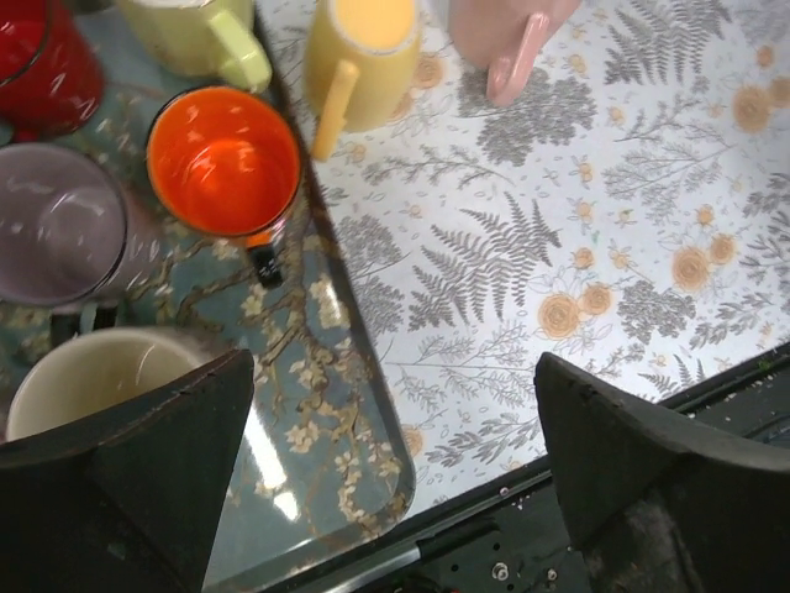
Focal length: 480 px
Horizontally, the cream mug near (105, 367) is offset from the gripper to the left.
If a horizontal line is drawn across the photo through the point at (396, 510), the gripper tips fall above it.
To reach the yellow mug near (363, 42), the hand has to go left.
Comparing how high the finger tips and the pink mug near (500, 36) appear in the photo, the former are lower.
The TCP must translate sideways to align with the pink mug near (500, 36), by 7.8 centimeters to the right.
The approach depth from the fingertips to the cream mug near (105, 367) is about 6.4 centimeters.
